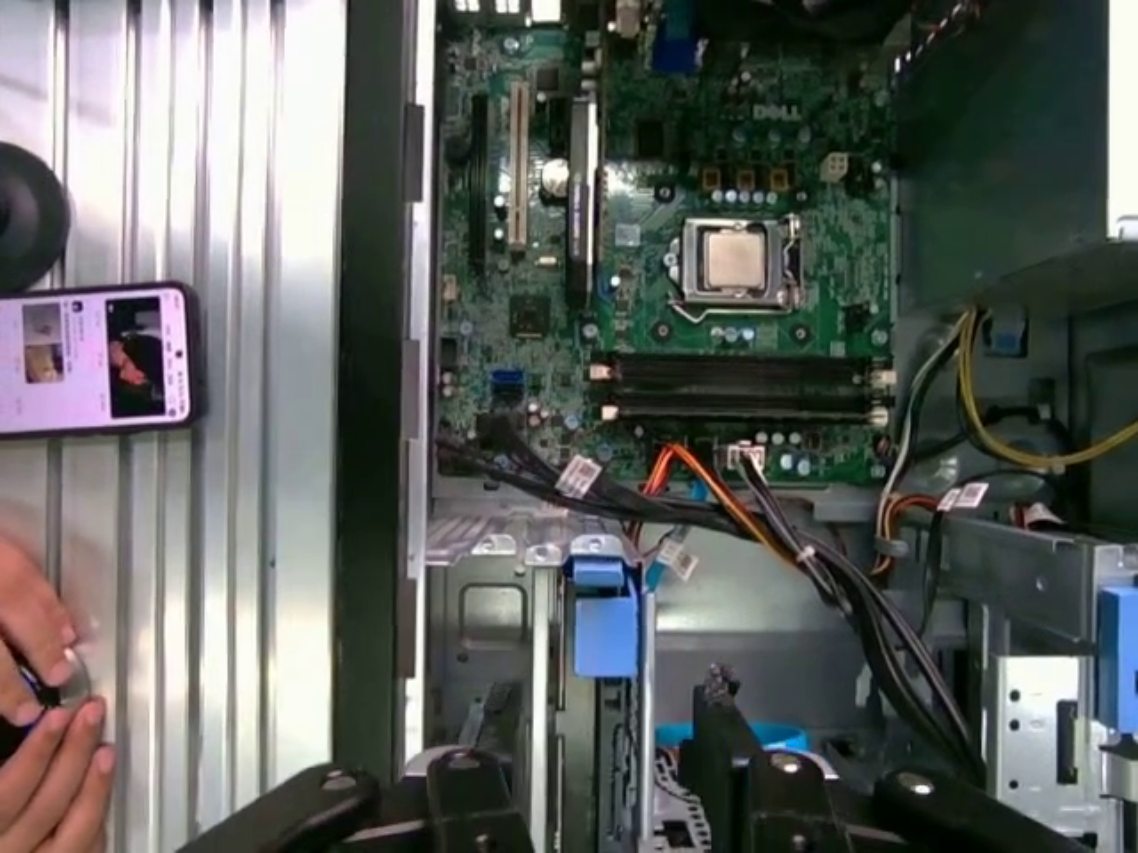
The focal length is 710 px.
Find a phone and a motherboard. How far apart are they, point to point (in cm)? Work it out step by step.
Phone: pixel (96, 359), depth ≈ 37.4 cm
Motherboard: pixel (665, 247), depth ≈ 37.7 cm
Offset across the image ≈ 31.1 cm
Depth offset = 37.7 − 37.4 = 0.3 cm
Distance = √(offset across the image² + depth offset²) = √(31.1² + 0.3²) = 31.1 cm
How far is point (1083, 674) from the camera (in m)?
0.234
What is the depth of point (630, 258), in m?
0.377
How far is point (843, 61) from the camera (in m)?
0.378
